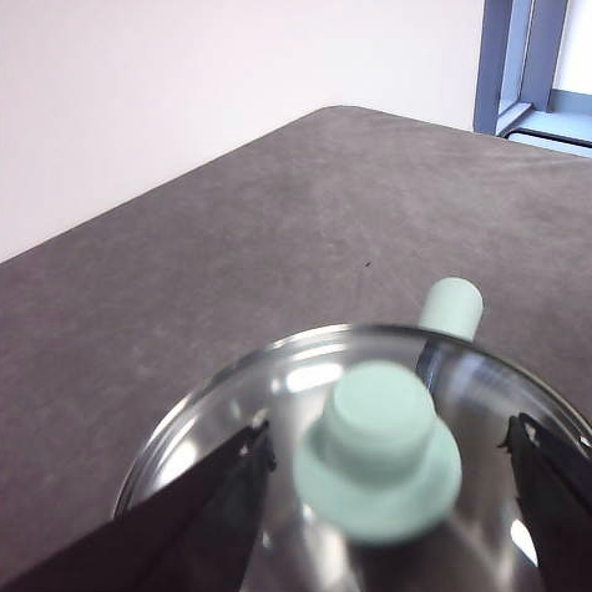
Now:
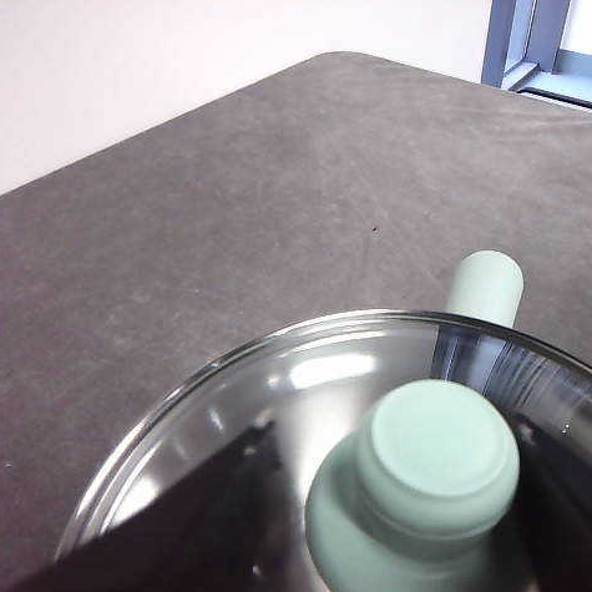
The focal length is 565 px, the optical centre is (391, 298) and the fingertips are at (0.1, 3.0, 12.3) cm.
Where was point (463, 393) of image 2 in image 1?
[396, 368]
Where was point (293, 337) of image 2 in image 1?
[286, 349]
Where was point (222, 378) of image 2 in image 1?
[227, 385]
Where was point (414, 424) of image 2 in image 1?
[365, 393]
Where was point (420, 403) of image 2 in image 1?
[367, 378]
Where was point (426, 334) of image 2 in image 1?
[391, 345]
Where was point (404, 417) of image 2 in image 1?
[356, 388]
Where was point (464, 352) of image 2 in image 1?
[421, 358]
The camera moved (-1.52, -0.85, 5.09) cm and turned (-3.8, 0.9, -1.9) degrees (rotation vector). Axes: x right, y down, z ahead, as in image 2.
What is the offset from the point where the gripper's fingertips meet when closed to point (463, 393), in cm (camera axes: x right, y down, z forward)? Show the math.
Same point in image 1: (396, 368)
Lens distortion: small
Corrected for the turn = (396, 368) rotated by (3.8, -0.9, 1.9) degrees = (385, 330)
Parallax in x = 385 − 463 = -78 px
Pixels from centre = 385 − 391 = -6 px
Depth = (focal length × move right − pixels from centre × move ahead) ÷ parallax = (565 × (-1.52) − (-6) × 5.09) ÷ (-78) = (-858.8 − (-30.54)) ÷ (-78) = -828.26 ÷ (-78) = 10.6 cm
Right of the camera = (x − centre x) × depth ÷ focal length = (463 − 391) × 10.6 ÷ 565 = 1.4 cm
Down from the camera = (y − centre y) × depth ÷ focal length = (393 − 298) × 10.6 ÷ 565 = 1.8 cm
Offset = (right, down, depth) − fingertips = (1.4, 1.8, 10.6) − (0.1, 3.0, 12.3) = (1.3, -1.2, -1.7) cm
If I closed now, would that point be between the fingertips? maybe
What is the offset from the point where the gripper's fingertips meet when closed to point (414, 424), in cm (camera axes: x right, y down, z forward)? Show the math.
Same point in image 1: (365, 393)
Lens distortion: small
Corrected for the turn = (365, 393) rotated by (3.8, -0.9, 1.9) degrees = (354, 354)
Parallax in y = 354 − 424 = -70 px
Pixels from centre = 354 − 298 = 56 px
Depth = (focal length × move down − pixels from centre × move ahead) ÷ parallax = (565 × (-0.85) − 56 × 5.09) ÷ (-70) = (-480.25 − 285.04) ÷ (-70) = -765.29 ÷ (-70) = 10.9 cm
Right of the camera = (x − centre x) × depth ÷ focal length = (414 − 391) × 10.9 ÷ 565 = 0.4 cm
Down from the camera = (y − centre y) × depth ÷ focal length = (424 − 298) × 10.9 ÷ 565 = 2.4 cm
Offset = (right, down, depth) − fingertips = (0.4, 2.4, 10.9) − (0.1, 3.0, 12.3) = (0.3, -0.6, -1.4) cm
If I closed now, would that point be between the fingertips? yes
